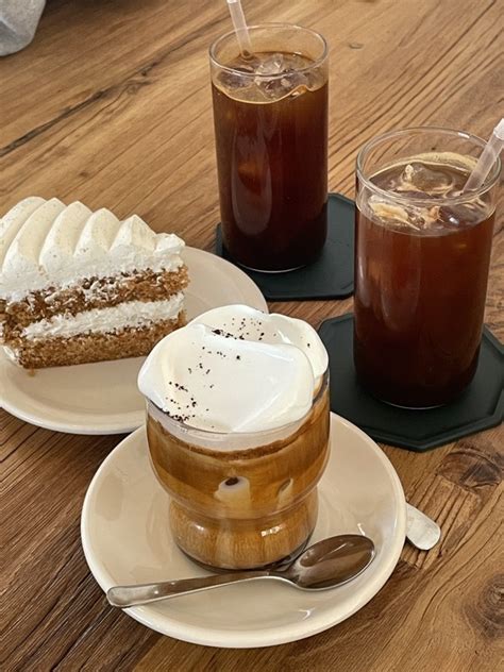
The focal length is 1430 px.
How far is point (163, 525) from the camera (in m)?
0.692
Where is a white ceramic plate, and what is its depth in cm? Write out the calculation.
Pixel: (253, 605)
Edges: (87, 554), (403, 538)
Size in pixels = √((403 - 87)² + (554 - 538)²) = 316 px
Real size ≈ 14.9 cm
Depth = focal length · real size / size in pixels = 1430 · 14.9 / 316 = 67.4 cm
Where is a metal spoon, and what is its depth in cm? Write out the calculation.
Pixel: (298, 573)
Edges: (108, 601), (372, 554)
Size in pixels = √((372 - 108)² + (601 - 554)²) = 268 px
Real size ≈ 12.3 cm
Depth = focal length · real size / size in pixels = 1430 · 12.3 / 268 = 65.6 cm
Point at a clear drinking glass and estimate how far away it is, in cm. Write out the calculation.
Pixel: (420, 264)
Edges: (414, 406), (426, 128)
Size in pixels = √((426 - 414)² + (406 - 128)²) = 278 px
Real size ≈ 14.4 cm
Depth = focal length · real size / size in pixels = 1430 · 14.4 / 278 = 74.1 cm
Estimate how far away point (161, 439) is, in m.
0.641
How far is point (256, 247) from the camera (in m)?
0.871
